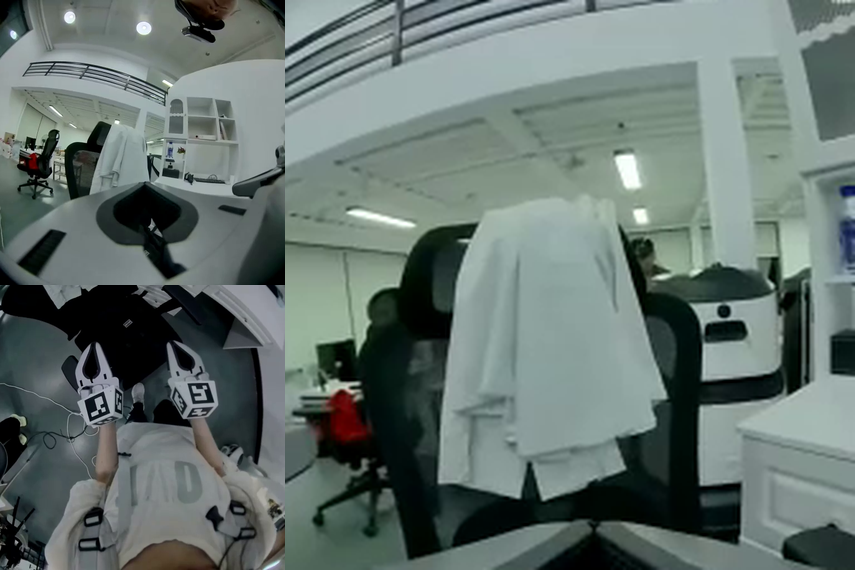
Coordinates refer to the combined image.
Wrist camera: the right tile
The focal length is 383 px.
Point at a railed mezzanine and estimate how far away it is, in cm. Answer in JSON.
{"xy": [482, 6], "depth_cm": 226.4}
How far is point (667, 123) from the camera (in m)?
3.25
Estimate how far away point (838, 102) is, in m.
0.73
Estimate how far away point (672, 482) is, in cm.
56.0
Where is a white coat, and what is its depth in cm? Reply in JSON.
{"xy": [548, 347], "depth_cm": 47.9}
